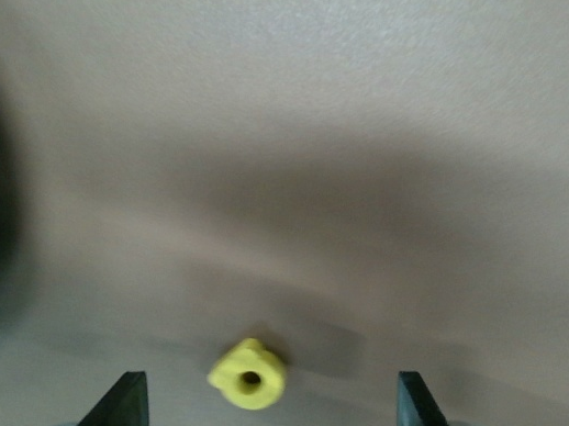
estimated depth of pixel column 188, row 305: 16.5cm
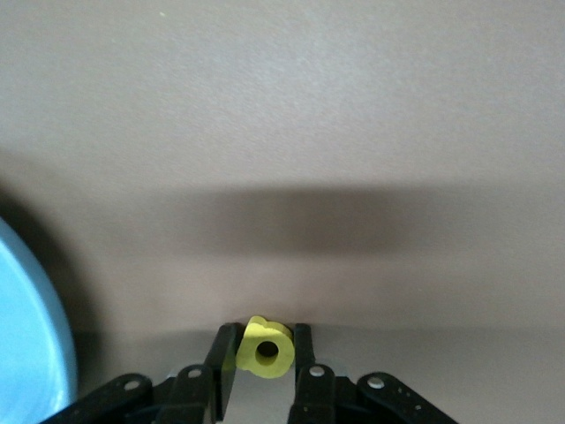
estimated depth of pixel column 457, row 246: 14.3cm
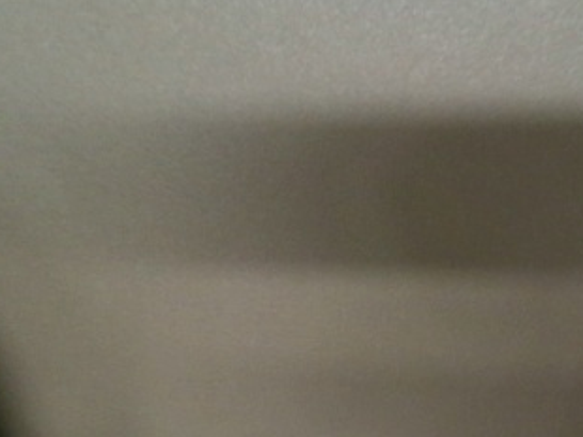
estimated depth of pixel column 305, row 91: 14.1cm
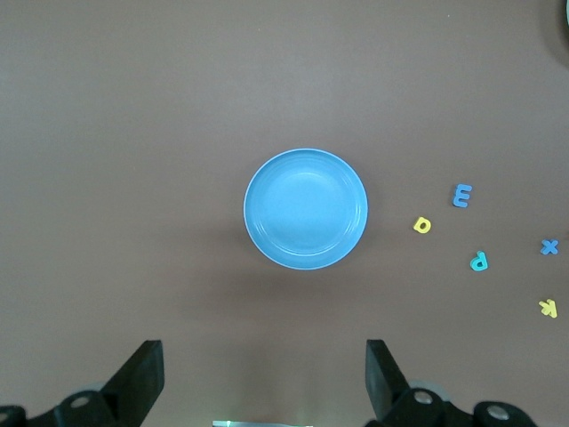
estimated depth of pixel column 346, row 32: 52.1cm
